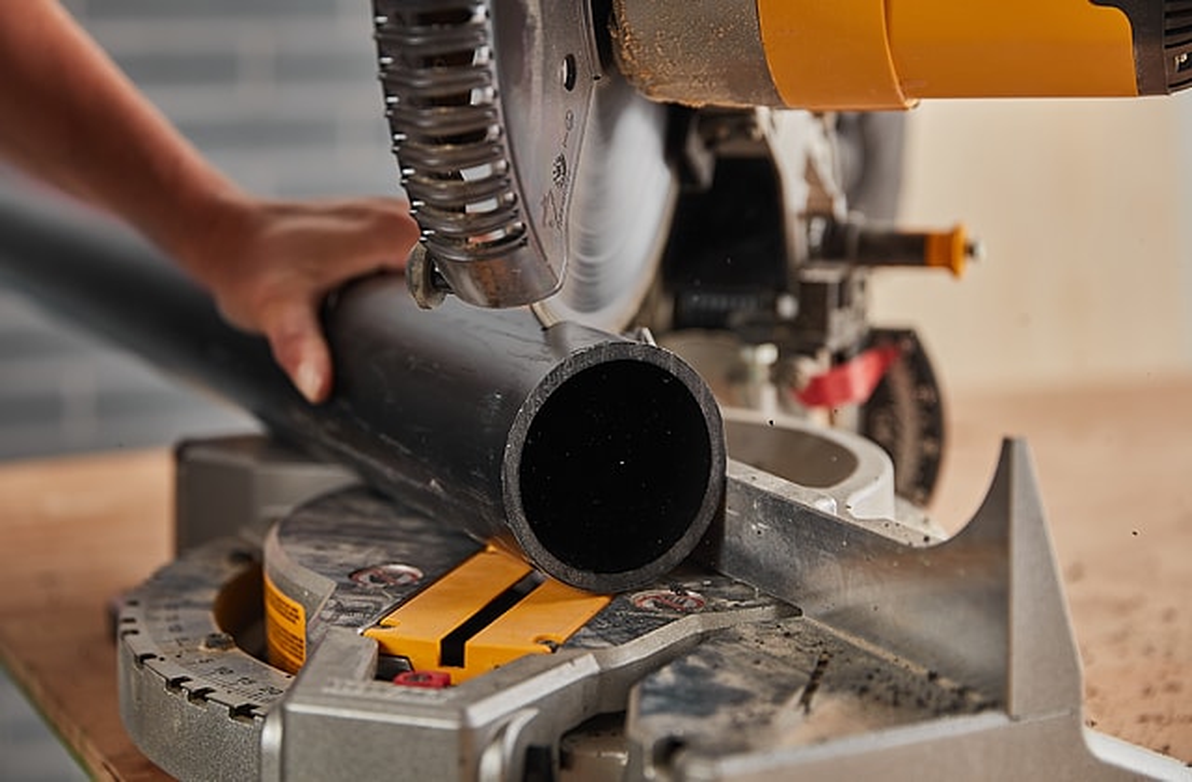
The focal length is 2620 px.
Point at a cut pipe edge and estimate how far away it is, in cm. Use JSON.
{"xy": [615, 468], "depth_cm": 123.4}
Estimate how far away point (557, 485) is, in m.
1.223
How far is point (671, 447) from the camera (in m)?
1.222
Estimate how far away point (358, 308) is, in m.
1.386
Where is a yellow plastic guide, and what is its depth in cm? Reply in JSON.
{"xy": [470, 600], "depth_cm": 119.6}
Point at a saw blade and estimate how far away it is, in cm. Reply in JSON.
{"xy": [617, 209], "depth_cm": 130.3}
